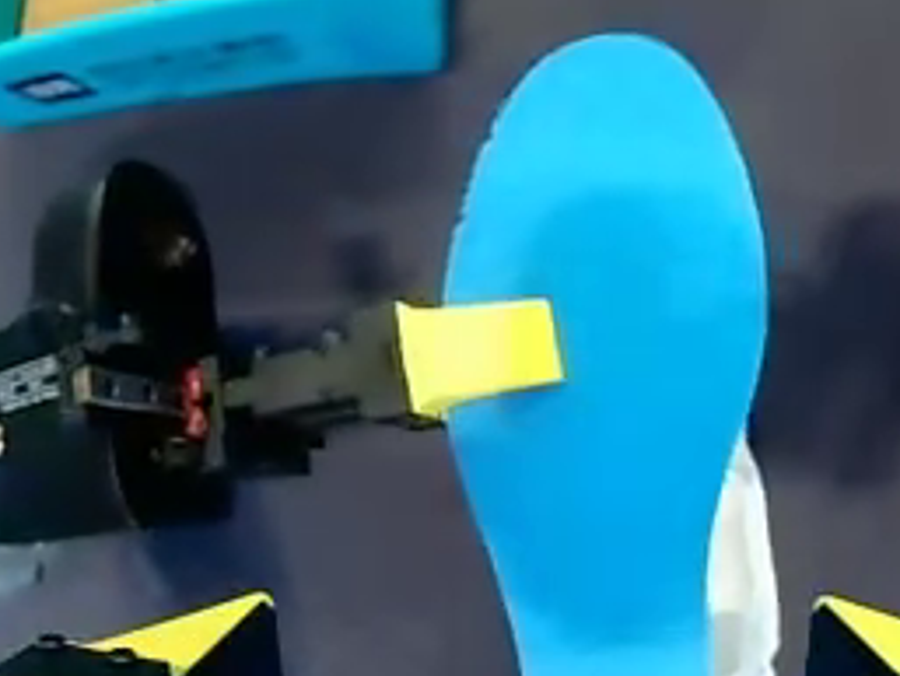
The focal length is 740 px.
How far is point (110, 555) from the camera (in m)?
0.475
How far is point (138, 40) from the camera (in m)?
0.339
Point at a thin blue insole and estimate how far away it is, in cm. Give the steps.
Position in the image: (611, 197)
Endpoints: (453, 437), (737, 437)
Span in pixels = 737 - 453 = 284 px
Actual span ≈ 7.6 cm
Distance = focal length · actual span / span in pixels = 740 · 7.6 / 284 = 19.8 cm
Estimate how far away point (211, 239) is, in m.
0.461
